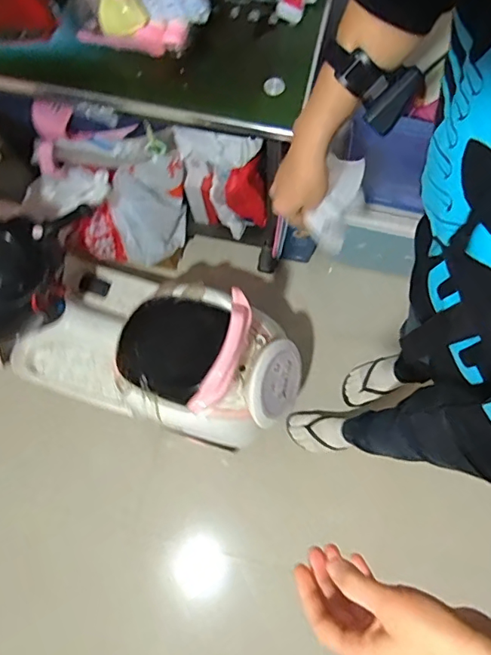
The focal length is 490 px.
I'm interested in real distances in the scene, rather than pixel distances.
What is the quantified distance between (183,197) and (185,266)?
0.808 ft

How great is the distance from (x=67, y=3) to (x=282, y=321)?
0.887 meters

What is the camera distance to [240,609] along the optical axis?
5.298 ft

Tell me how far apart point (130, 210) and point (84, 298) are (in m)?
0.263

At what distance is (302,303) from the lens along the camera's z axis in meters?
1.378

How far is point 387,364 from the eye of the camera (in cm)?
127.6

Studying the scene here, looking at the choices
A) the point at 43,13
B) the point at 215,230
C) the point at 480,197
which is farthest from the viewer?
the point at 215,230

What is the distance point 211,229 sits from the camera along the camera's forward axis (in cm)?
133.7

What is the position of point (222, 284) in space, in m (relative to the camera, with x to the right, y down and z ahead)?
(-0.063, -0.125, 1.381)

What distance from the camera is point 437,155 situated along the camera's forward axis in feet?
0.949

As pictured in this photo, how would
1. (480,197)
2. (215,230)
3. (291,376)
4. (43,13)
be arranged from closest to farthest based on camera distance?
(480,197) → (43,13) → (291,376) → (215,230)

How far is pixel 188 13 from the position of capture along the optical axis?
0.698 meters

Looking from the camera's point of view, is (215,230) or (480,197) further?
(215,230)

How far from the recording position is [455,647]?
340 mm

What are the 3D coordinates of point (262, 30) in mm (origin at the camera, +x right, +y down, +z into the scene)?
(30, -517, 813)

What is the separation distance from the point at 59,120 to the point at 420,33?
71.8 centimetres

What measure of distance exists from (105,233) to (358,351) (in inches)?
28.15

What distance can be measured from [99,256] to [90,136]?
311mm

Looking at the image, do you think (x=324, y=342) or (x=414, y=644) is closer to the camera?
(x=414, y=644)

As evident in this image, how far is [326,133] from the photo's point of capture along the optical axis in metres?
0.507

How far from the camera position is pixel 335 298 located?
4.516ft

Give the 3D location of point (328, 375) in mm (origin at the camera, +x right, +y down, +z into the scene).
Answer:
(220, 122, 1321)

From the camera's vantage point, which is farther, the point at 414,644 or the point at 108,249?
the point at 108,249
